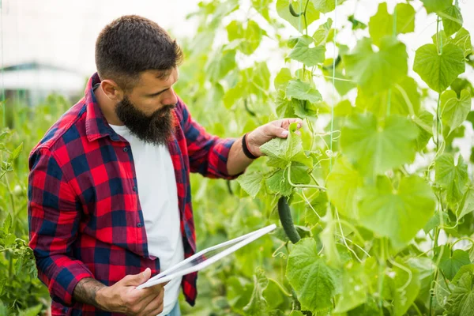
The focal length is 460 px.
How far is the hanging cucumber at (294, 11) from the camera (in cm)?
119.9
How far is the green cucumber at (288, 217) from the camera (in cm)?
126.6
